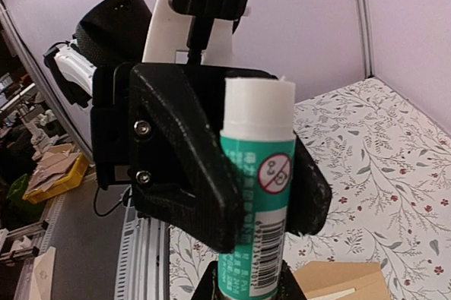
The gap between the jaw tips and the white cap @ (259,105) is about 7 cm.
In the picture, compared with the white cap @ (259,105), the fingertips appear lower.
